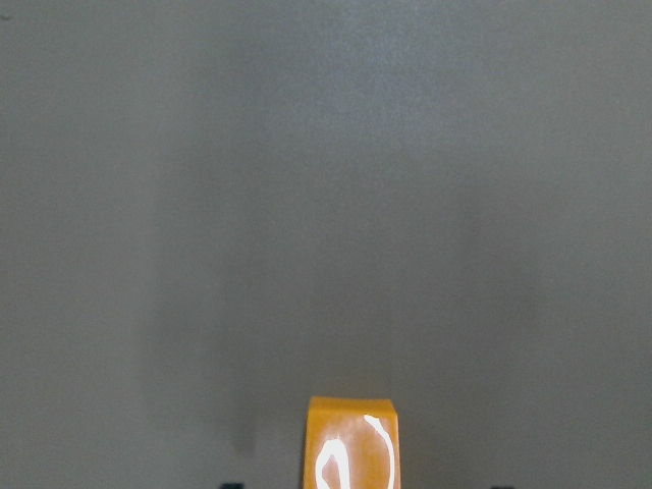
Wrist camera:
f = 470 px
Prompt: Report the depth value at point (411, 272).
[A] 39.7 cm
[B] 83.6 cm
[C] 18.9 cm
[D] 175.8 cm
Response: [C]

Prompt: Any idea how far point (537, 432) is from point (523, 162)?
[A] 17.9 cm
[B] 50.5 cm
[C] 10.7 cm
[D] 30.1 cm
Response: [C]

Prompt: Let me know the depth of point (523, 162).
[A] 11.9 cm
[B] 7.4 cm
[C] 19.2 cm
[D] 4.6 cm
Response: [C]

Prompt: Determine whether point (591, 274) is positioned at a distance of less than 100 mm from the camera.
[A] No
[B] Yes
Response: [A]

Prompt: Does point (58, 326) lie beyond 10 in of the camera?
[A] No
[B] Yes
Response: [A]

